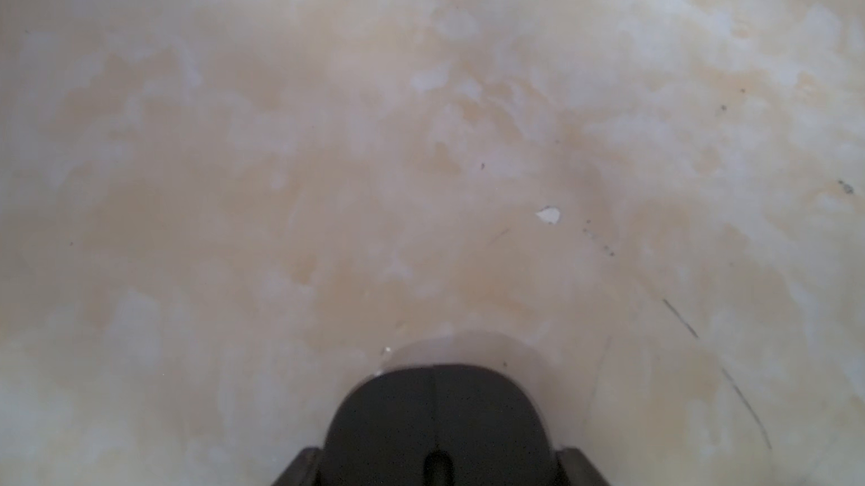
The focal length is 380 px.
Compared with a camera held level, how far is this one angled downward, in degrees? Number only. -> 75
